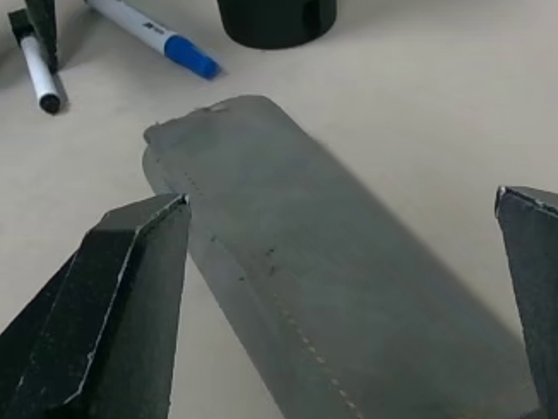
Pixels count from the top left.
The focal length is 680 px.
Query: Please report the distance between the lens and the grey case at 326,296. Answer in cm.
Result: 17.2 cm
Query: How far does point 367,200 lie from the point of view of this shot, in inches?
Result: 7.8 in
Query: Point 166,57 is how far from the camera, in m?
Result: 0.319 m
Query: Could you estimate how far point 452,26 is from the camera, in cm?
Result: 31.6 cm
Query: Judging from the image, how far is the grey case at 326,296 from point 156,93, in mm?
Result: 166 mm
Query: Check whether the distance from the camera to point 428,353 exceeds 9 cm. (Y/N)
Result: Y
